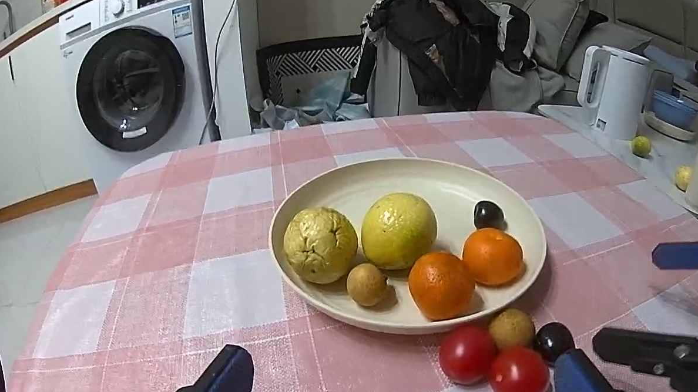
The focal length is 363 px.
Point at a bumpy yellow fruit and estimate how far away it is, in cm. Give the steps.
Position in the image: (320, 244)
Opposite edges: (320, 207), (320, 285)
Size in the image = 285 − 207 = 78 px
Actual size ≈ 4.8 cm
Depth = focal length × actual size ÷ size in the image = 363 × 4.8 ÷ 78 = 22.3 cm
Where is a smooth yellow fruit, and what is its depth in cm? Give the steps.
Position in the image: (398, 230)
Opposite edges: (399, 191), (399, 271)
Size in the image = 271 − 191 = 80 px
Actual size ≈ 5.1 cm
Depth = focal length × actual size ÷ size in the image = 363 × 5.1 ÷ 80 = 23.1 cm
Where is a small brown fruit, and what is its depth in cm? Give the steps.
Position in the image: (367, 284)
Opposite edges: (352, 269), (380, 301)
Size in the image = √((380 − 352)² + (301 − 269)²) = 43 px
Actual size ≈ 2.6 cm
Depth = focal length × actual size ÷ size in the image = 363 × 2.6 ÷ 43 = 21.9 cm
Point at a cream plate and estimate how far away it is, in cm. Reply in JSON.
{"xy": [413, 170], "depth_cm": 33.1}
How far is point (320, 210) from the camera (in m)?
0.220
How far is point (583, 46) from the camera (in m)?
1.297
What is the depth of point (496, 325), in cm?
18.8
